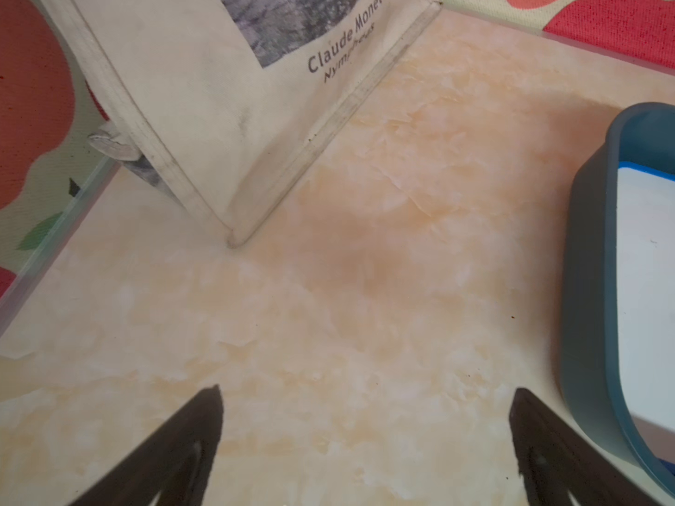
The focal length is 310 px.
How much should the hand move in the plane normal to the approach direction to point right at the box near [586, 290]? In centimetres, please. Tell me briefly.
Move the gripper 14.4 centimetres right and 4.0 centimetres down.
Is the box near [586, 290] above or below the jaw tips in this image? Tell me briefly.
In the image, the box near [586, 290] is above the jaw tips.
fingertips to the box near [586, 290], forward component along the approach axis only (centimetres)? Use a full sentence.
The remaining forward travel before the fingers are even with the box near [586, 290] is 10.2 centimetres.
